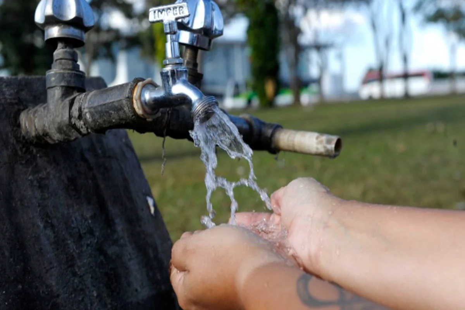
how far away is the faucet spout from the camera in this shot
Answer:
76.2 cm
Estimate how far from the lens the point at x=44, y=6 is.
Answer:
82.8 cm
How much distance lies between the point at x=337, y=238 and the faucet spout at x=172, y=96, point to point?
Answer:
18.6 cm
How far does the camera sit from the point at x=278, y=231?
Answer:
83.0 cm
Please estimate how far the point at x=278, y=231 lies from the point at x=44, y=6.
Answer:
30.4 cm
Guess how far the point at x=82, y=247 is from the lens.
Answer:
86.2 cm
